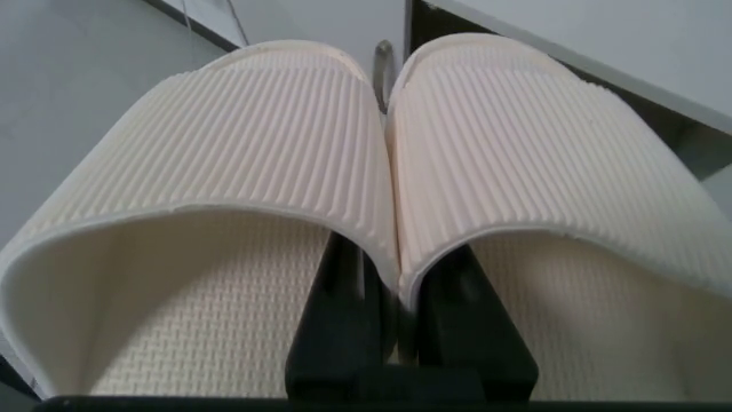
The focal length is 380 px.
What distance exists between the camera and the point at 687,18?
0.855ft

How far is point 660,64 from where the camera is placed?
247 millimetres

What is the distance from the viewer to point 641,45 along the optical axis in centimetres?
25.4

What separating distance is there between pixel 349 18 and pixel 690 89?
291mm

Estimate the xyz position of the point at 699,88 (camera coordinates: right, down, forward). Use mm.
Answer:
(214, -73, 238)

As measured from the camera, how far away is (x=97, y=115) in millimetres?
1438

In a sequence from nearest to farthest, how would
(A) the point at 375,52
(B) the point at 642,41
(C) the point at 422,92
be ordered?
(C) the point at 422,92, (B) the point at 642,41, (A) the point at 375,52

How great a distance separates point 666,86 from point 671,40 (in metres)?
0.039

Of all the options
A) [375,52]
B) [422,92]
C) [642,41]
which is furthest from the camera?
[375,52]

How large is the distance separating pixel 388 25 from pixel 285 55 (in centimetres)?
21.4

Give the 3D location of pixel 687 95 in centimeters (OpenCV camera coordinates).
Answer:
(20.6, -6.9, 23.8)

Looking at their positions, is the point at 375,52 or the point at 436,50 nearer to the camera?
the point at 436,50

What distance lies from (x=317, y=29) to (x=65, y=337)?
1.329 feet

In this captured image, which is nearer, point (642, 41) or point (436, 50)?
point (436, 50)

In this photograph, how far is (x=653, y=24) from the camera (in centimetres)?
26.0

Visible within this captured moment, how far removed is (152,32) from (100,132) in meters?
0.475

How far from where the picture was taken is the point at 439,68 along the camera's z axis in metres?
0.150

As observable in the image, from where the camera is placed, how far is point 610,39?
259mm

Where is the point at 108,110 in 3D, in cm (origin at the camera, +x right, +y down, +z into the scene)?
(-98.5, -35.8, 143.5)

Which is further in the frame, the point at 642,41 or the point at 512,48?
the point at 642,41

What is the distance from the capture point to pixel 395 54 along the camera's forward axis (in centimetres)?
38.1

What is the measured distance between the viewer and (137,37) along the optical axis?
1542 mm
